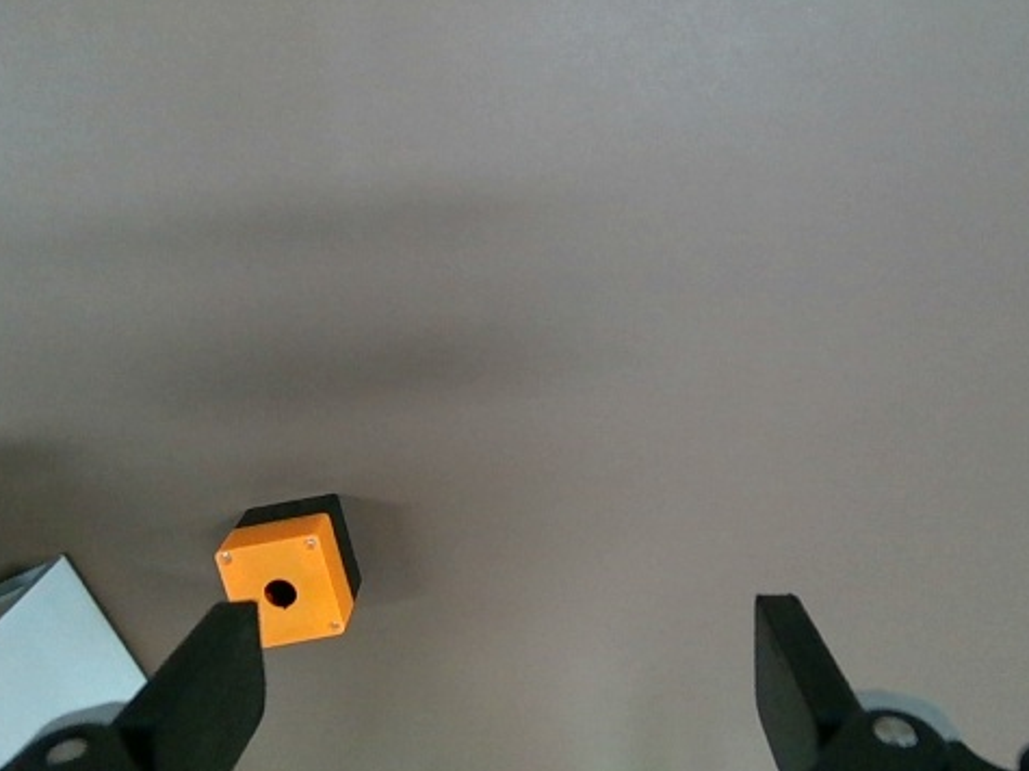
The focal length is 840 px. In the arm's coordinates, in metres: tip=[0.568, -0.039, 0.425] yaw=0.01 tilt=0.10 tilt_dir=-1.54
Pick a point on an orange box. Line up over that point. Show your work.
Orange box: at (287, 559)
Going straight down, the gripper lands at: (540, 257)
Offset right in the picture ≈ -0.172 m
Offset up in the picture ≈ -0.192 m
Picture right, in the arm's axes = (cos(yaw), sin(yaw)) = (cos(0.01), sin(0.01)) = (1.000, 0.010)
Picture up, in the arm's axes = (-sin(yaw), cos(yaw)) = (-0.010, 1.000)
Move = offset right * picture right + offset up * picture up = -0.172 * (1.000, 0.010) + (-0.192) * (-0.010, 1.000) = (-0.170, -0.194) m
Target = tip + move = (0.568, -0.039) + (-0.170, -0.194) = (0.398, -0.233) m
Distance to move = sqrt((-0.170)^2 + (-0.194)^2) = 0.258 m
Lined up before the move (within 0.02 m)? 0.258 >= 0.02, so no
